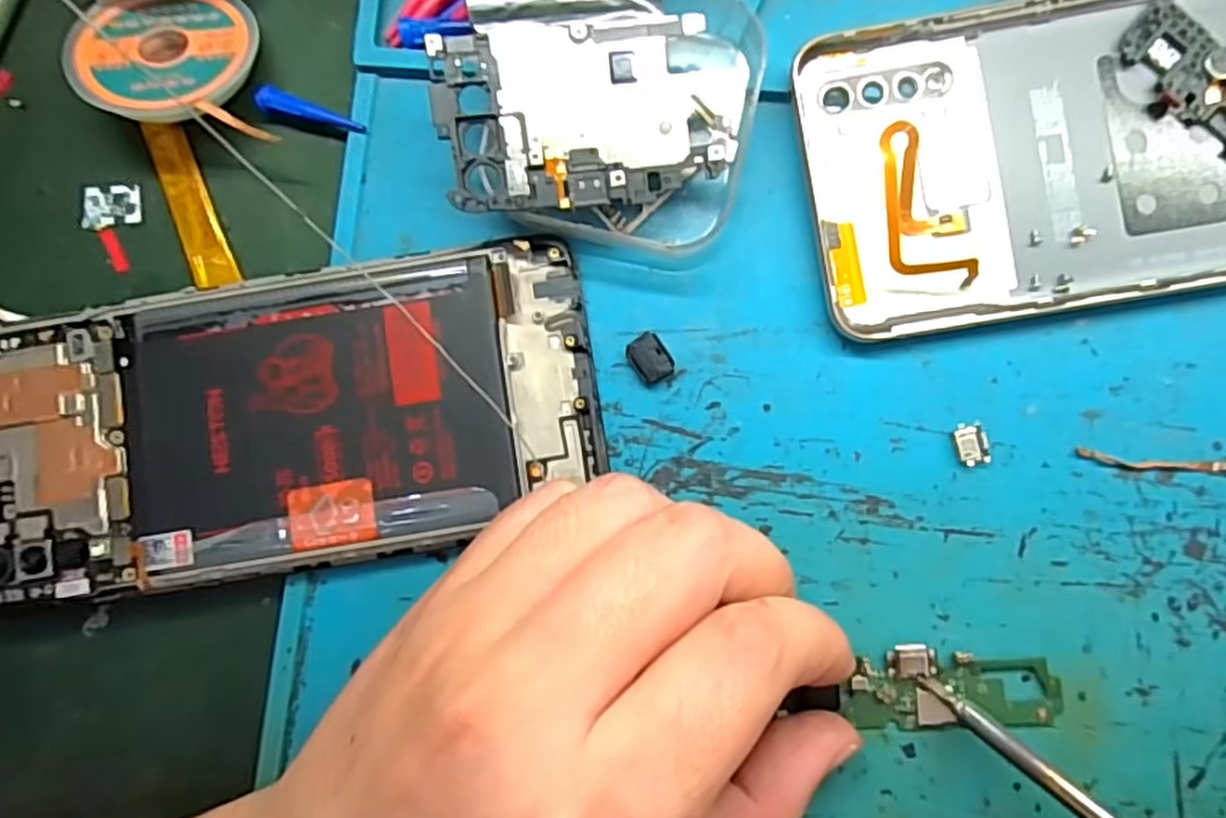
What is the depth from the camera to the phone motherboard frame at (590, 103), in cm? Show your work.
Opposite edges: (432, 117), (749, 103)
Actual span across the view ≈ 7.6 cm
Span in the image = √((749 - 432)² + (117 - 103)²) = 317 px
Focal length ≈ 730 px
Distance = focal length · actual span / span in the image = 730 · 7.6 / 317 = 17.5 cm
